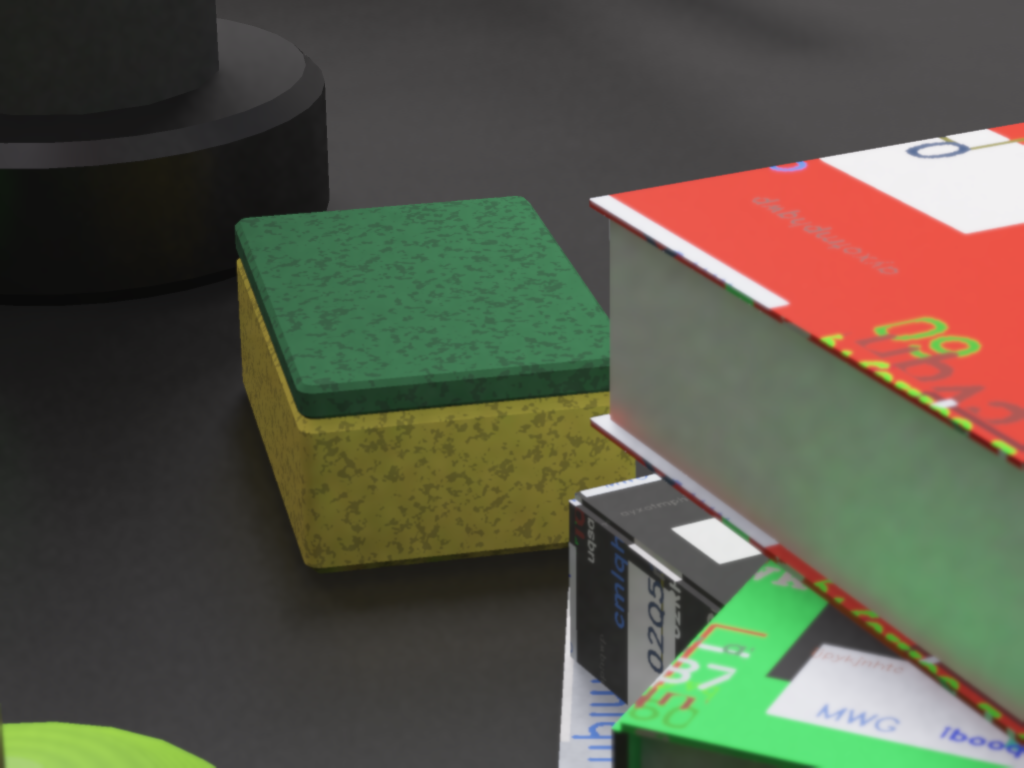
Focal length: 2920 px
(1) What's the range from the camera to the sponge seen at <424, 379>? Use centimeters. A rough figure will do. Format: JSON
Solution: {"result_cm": 47}
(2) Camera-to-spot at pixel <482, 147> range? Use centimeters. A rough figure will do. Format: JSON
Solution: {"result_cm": 69}
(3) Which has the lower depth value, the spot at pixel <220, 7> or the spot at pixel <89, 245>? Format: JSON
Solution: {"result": "spot at pixel <89, 245>"}
